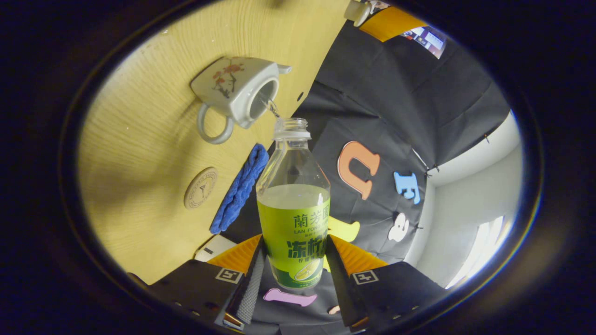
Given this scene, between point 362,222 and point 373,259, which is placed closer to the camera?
point 373,259

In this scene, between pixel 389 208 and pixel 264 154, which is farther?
pixel 389 208

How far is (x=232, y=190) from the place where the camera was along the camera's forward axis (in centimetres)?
43.0

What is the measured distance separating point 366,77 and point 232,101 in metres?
1.055

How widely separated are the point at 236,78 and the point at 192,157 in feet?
0.505

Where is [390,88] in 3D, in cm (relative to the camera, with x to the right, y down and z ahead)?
(63.3, -65.4, 73.6)

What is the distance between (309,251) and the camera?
103 millimetres

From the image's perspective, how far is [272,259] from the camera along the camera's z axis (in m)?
0.113

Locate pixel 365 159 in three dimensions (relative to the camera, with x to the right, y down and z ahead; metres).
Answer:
(0.422, -0.085, 0.880)

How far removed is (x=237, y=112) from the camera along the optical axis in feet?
0.325

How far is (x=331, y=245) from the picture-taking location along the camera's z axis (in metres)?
0.116

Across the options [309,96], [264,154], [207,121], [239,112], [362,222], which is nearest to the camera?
[239,112]

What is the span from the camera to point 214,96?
3.51 inches

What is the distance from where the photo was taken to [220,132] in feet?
0.702

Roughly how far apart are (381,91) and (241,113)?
3.619 ft

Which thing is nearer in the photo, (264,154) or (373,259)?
(373,259)

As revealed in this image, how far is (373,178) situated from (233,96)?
946mm

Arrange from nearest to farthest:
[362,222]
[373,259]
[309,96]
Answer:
[373,259] < [362,222] < [309,96]

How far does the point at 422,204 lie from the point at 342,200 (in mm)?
1022

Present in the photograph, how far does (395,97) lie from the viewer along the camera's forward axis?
31.17 inches

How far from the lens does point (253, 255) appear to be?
95 mm

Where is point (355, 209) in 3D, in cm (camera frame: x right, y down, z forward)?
(31.7, 24.6, 77.5)

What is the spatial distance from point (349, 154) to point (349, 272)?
83.5 centimetres
